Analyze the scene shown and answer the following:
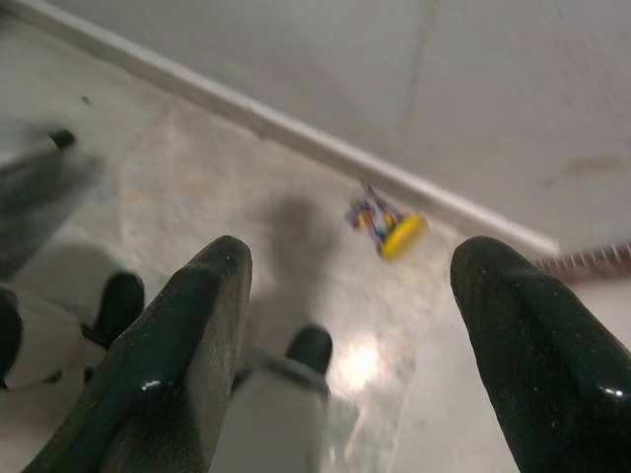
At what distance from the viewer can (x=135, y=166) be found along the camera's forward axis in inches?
28.68

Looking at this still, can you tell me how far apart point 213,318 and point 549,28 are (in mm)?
319

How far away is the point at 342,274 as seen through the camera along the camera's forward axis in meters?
0.67

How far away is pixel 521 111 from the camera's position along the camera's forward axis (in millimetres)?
369

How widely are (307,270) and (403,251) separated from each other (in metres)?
0.16

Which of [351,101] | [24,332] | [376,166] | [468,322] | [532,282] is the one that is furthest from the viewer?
[376,166]

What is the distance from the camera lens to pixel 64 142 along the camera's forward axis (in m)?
0.75

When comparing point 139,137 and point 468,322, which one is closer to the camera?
point 468,322

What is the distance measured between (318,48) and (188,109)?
39.5cm

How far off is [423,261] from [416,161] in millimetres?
190

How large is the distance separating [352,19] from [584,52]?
0.19m

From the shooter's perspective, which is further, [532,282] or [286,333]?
[286,333]

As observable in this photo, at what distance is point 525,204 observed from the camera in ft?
1.71

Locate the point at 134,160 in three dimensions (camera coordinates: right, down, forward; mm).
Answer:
(-332, -131, 731)

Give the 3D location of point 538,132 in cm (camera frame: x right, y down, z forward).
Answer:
(21.4, -9.5, 38.3)

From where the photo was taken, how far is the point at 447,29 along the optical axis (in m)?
0.32

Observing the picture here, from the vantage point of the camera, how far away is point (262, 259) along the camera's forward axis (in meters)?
0.68

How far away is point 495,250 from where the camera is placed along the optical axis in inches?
3.47

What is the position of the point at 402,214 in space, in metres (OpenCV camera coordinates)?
(0.147, -0.030, 0.679)

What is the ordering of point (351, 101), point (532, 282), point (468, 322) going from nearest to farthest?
point (532, 282) < point (468, 322) < point (351, 101)

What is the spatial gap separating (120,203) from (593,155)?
0.70m

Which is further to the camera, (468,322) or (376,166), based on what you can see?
(376,166)

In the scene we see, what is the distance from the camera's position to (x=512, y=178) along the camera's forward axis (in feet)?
1.58
